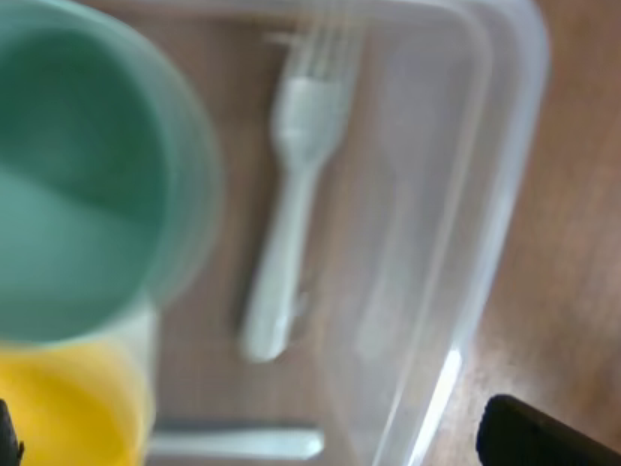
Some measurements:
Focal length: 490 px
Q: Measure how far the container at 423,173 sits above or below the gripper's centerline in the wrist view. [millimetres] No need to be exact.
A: Up: 10 millimetres.
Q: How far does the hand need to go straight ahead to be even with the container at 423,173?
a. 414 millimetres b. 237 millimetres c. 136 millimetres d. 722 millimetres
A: c. 136 millimetres
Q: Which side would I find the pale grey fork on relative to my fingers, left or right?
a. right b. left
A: a. right
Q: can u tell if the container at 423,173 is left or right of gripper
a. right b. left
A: a. right
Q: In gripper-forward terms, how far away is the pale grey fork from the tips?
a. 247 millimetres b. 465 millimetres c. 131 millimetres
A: c. 131 millimetres
